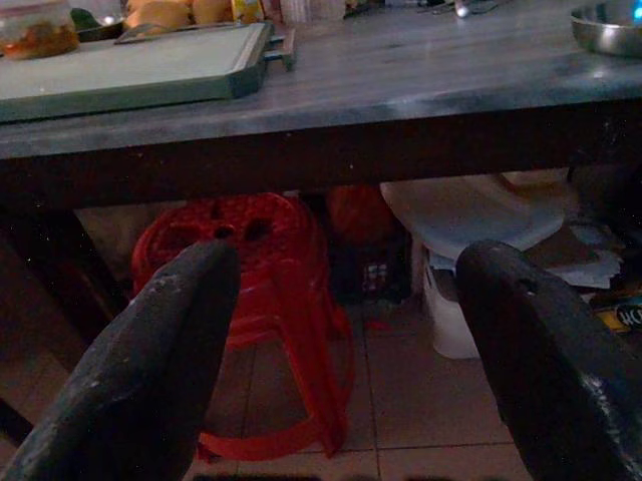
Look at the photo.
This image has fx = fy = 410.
Q: How far is the red stool @ x=260, y=291 away from the spot at x=410, y=462?
A: 0.501 meters.
Q: Range to the red stool @ x=260, y=291?
A: 0.548 meters.
Q: how far away is the spot at x=42, y=319 from the camera in this shot
A: 0.537 meters.
Q: Could you check which is nearer to the camera, the spot at x=498, y=137 or the spot at x=521, y=47?
A: The spot at x=498, y=137.
Q: Tell me the distance from the viewpoint to the spot at x=410, y=462.
A: 0.786 meters.
